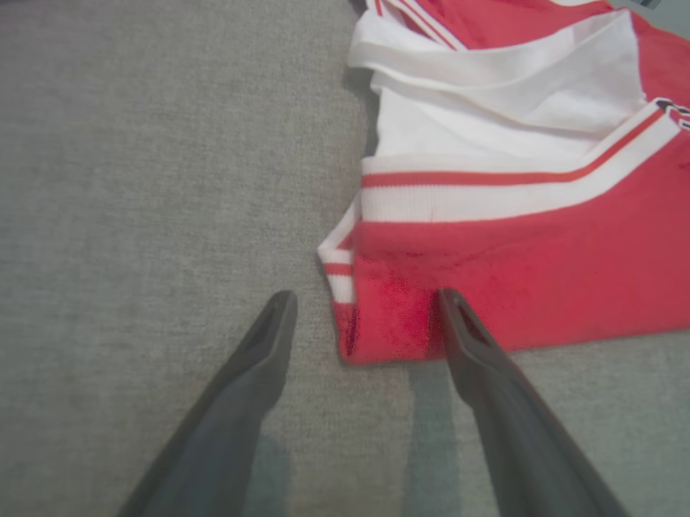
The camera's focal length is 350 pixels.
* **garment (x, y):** <560, 251>
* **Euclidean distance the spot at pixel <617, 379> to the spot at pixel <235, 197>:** 5.7 inches
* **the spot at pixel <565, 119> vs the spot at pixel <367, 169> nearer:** the spot at pixel <367, 169>
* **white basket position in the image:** no white basket in view
